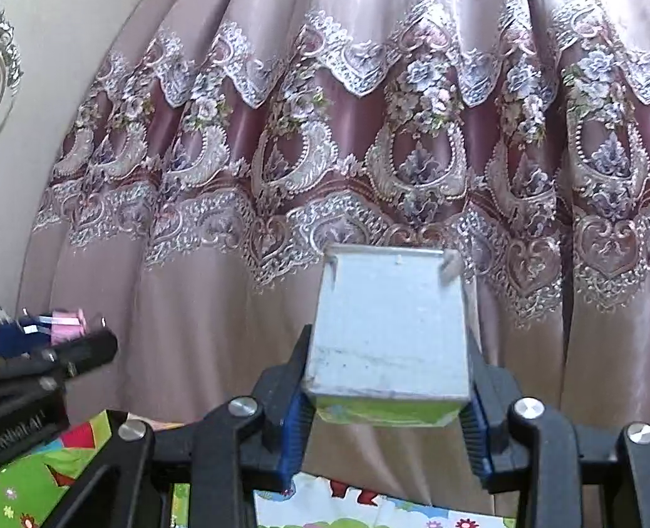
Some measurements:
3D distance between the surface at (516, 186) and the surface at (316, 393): 61.9 cm
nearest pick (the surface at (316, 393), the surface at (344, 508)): the surface at (316, 393)
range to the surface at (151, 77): 85.6 cm
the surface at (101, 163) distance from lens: 80.9 cm
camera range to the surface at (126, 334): 81.3 cm
